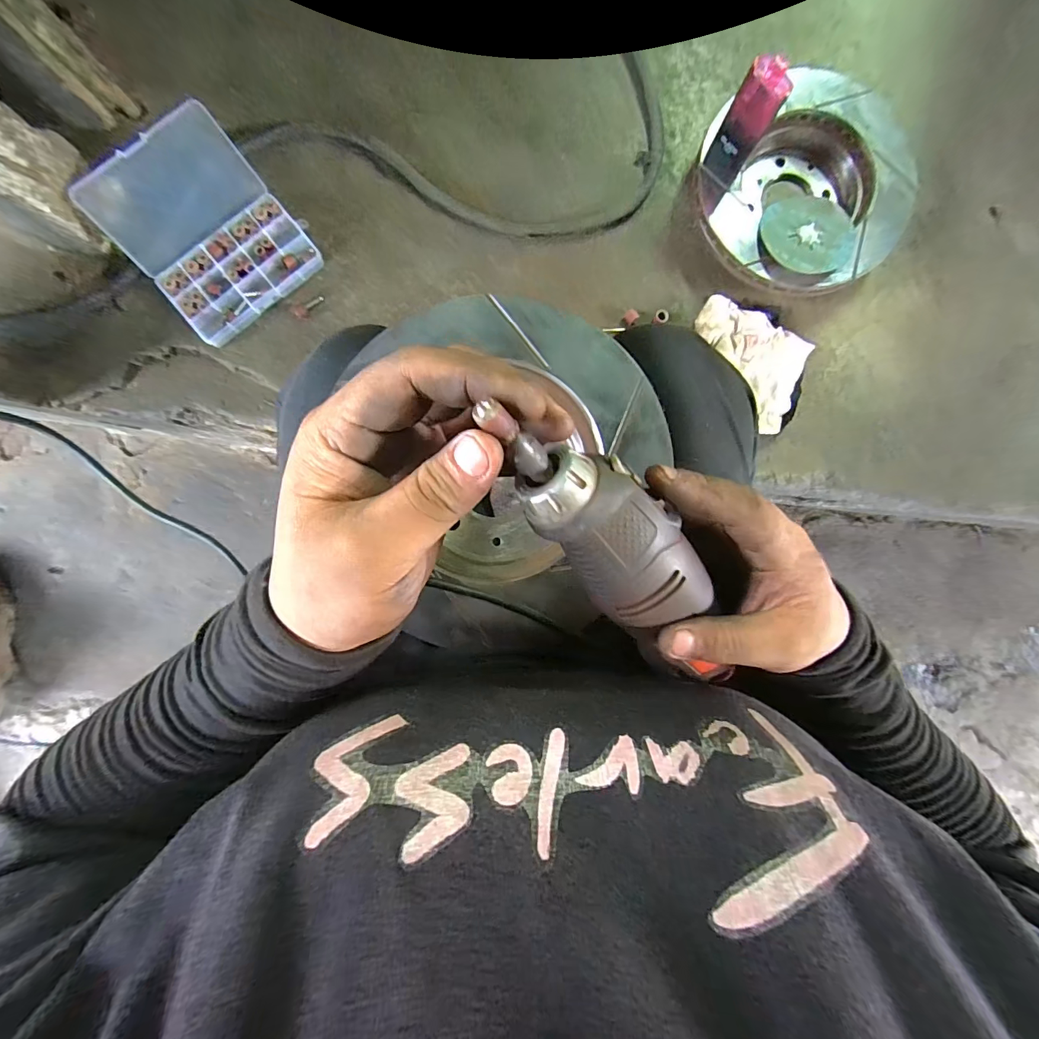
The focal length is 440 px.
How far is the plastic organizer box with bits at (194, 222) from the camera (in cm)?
50.8
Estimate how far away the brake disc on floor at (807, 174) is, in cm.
53.2
